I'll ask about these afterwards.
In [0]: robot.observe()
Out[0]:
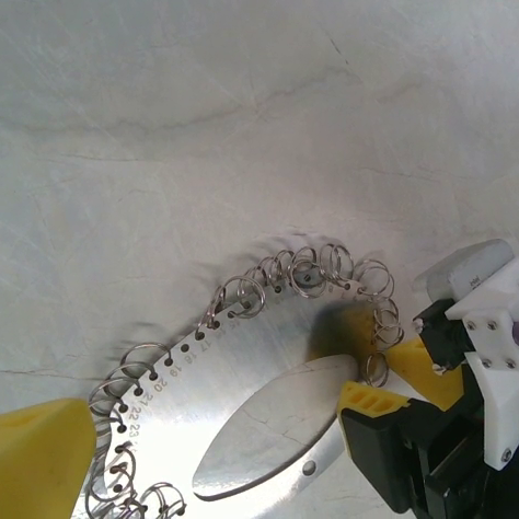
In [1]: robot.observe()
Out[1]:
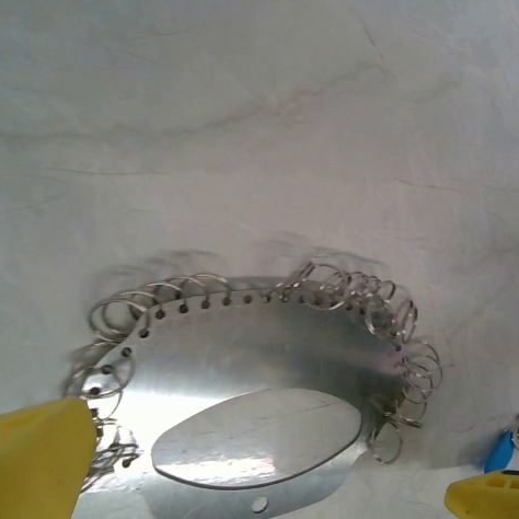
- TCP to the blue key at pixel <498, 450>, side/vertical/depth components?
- right 13.6cm; down 18.1cm; forward 14.2cm
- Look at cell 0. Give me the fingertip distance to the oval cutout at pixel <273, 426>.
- approx. 16.3cm
